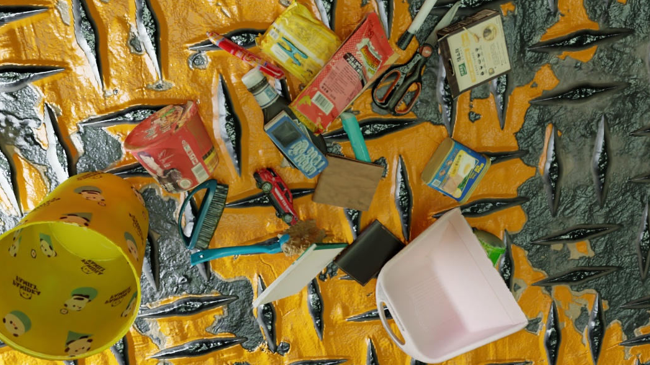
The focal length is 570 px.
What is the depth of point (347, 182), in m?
1.048
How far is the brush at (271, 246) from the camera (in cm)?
103.6
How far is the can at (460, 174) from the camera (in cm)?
105.7
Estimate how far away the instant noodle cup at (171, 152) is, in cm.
95.3
